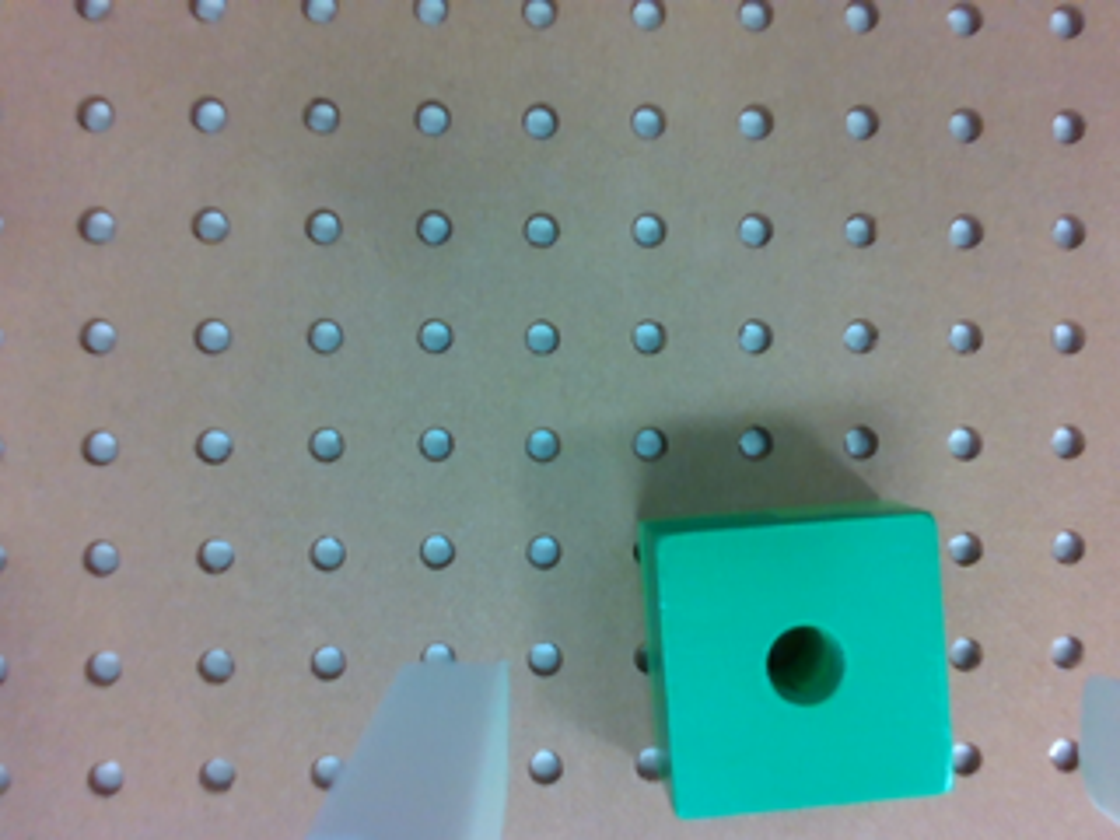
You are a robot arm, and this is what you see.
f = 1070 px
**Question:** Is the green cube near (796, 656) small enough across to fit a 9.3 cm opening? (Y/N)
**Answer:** Y

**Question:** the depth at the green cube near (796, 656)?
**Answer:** 23.9 cm

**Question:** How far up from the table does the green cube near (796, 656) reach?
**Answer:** 3.2 cm

